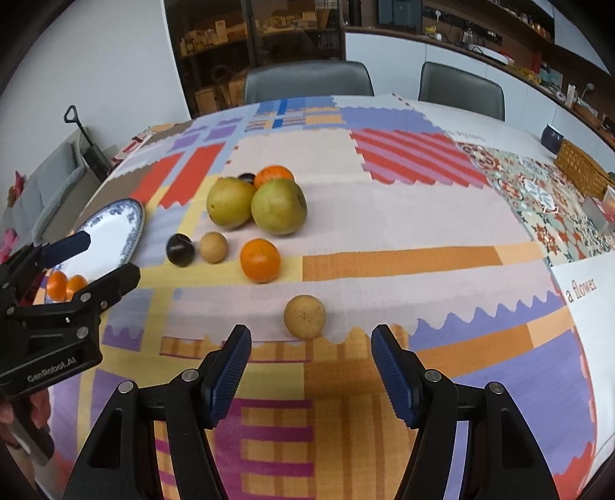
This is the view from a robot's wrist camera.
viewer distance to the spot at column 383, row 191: 24 cm
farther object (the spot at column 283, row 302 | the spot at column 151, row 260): the spot at column 151, row 260
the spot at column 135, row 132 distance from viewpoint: 121 cm
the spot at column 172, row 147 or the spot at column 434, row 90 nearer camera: the spot at column 172, row 147
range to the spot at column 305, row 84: 53 cm
